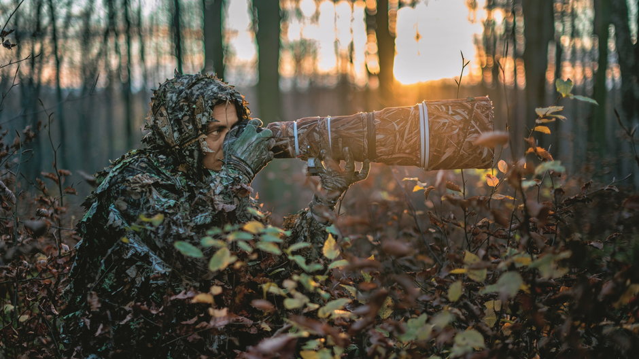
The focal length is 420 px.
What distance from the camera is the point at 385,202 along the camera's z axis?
4871 mm

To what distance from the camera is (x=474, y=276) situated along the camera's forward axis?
1.74 metres

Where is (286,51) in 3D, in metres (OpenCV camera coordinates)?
(-2.55, -9.91, 32.53)

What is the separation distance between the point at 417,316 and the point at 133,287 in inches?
64.5

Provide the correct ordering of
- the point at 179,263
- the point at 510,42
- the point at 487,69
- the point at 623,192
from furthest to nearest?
the point at 487,69 > the point at 510,42 > the point at 623,192 > the point at 179,263

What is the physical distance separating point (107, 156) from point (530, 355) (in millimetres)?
31027

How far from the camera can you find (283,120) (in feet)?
34.1

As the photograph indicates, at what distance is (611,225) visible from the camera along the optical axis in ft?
11.4

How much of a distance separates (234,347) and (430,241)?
2849mm

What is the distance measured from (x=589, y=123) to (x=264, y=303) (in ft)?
51.8

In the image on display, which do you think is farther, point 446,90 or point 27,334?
point 446,90

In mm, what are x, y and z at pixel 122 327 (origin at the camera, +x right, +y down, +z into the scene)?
(-1125, 843, 2396)

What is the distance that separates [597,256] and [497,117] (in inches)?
943

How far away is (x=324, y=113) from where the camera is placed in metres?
62.1

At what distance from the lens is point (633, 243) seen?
2994 millimetres

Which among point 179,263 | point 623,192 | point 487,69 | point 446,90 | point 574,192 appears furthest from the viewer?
point 446,90

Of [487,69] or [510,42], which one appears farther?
[487,69]

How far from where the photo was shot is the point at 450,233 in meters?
4.03

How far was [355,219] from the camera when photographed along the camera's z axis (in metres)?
1.81

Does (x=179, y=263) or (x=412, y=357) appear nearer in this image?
(x=412, y=357)

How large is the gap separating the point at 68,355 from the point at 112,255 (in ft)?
1.85

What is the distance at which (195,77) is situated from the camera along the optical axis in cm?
278

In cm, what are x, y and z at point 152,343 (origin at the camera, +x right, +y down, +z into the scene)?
(-96, 94, 242)
